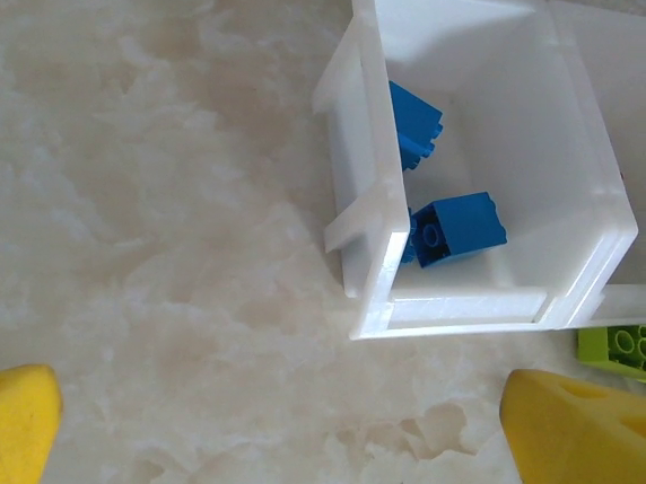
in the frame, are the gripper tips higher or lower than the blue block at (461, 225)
The gripper tips are lower in the frame.
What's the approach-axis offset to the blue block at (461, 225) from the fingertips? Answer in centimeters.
Approx. 15.0 centimeters.
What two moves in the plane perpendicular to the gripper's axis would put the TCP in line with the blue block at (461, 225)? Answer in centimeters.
To line the gripper up with the blue block at (461, 225) in its own frame, it should move 9.9 centimeters to the right and 3.3 centimeters down.
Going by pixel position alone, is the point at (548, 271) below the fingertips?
No.
